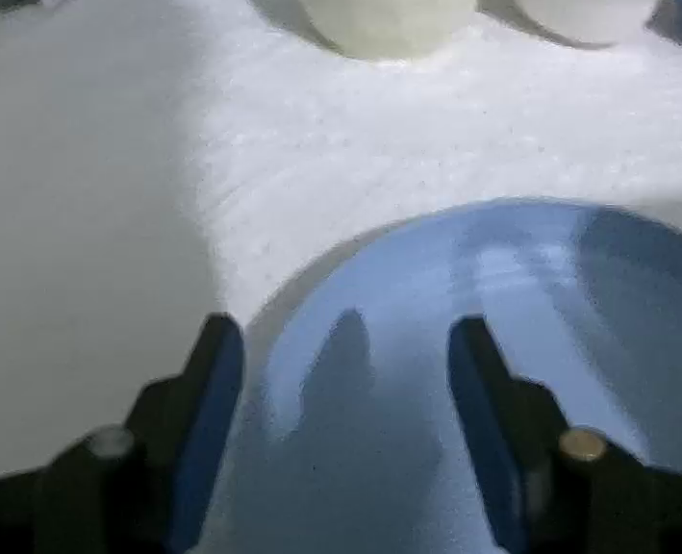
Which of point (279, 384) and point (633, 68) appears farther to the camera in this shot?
point (633, 68)

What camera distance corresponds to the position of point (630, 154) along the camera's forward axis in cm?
26.3

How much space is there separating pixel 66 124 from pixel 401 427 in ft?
0.685

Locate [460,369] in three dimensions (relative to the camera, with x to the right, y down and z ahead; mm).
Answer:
(22, 18, 110)

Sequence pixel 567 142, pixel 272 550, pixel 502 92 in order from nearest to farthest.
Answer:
pixel 272 550 → pixel 567 142 → pixel 502 92

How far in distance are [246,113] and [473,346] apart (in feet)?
0.646

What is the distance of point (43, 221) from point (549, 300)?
195mm

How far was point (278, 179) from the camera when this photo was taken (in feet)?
0.785

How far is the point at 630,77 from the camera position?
1.028 ft

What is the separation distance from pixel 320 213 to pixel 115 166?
0.302 feet

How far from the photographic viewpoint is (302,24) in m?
0.328

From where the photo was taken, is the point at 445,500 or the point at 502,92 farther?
the point at 502,92

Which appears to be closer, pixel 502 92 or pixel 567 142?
pixel 567 142

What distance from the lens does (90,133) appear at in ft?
0.830

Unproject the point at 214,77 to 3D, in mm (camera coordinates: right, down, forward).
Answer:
(-66, -102, 287)

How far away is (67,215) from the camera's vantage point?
0.717ft

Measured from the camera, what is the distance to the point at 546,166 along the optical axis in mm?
254

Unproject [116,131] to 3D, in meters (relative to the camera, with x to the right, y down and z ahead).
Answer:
(-0.104, -0.065, 0.254)

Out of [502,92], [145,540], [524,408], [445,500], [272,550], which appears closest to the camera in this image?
[145,540]

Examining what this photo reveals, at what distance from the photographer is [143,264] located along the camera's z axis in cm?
20.6

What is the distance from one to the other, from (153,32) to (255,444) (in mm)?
269

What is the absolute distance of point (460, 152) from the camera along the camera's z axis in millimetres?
257
